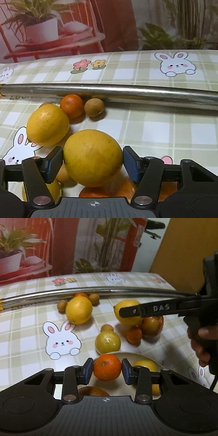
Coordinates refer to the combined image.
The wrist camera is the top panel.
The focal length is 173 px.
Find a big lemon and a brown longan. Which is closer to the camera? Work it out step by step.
Big lemon: at (93, 157), depth ≈ 12.3 cm
Brown longan: at (94, 107), depth ≈ 25.1 cm
Depths: 12.3 < 25.1
Closer: big lemon
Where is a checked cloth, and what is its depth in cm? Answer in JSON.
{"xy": [204, 133], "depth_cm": 19.1}
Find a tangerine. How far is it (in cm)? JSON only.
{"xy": [71, 105], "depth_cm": 25.5}
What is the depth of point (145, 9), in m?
0.450
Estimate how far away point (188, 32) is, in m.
0.456
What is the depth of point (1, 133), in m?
0.298
